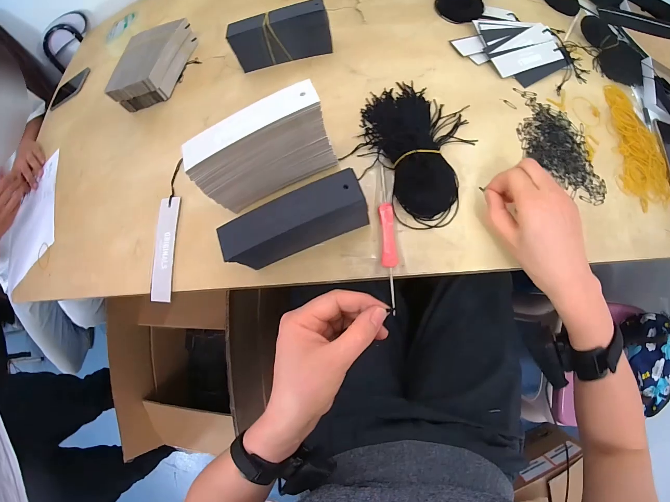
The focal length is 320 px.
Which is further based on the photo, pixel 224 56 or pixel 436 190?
pixel 224 56

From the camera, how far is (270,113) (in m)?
0.24

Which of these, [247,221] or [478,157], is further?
[478,157]

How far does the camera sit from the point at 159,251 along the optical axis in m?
0.35

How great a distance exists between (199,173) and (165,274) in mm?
151

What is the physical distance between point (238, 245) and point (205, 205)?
0.439ft

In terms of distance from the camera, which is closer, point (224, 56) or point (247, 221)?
point (247, 221)

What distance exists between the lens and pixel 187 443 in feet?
2.35

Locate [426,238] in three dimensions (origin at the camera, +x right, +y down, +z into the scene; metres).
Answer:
(0.089, -0.013, 0.306)

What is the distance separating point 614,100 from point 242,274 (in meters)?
0.56

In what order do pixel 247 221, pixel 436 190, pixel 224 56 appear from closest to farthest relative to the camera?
pixel 247 221 < pixel 436 190 < pixel 224 56

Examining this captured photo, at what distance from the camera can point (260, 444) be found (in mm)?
234

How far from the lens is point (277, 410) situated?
0.23m

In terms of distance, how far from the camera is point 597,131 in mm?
301

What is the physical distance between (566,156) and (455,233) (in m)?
0.18

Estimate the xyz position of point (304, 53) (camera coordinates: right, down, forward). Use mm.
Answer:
(-49, -261, 364)

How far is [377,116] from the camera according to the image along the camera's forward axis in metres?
0.34

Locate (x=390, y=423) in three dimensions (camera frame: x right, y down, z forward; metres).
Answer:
(0.069, 0.232, 0.382)

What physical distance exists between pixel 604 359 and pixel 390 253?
231 millimetres

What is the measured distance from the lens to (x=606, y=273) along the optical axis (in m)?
0.74

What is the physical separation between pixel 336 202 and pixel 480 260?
158 millimetres

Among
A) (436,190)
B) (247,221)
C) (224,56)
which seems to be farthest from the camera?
(224,56)

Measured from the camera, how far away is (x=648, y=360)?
0.35 m
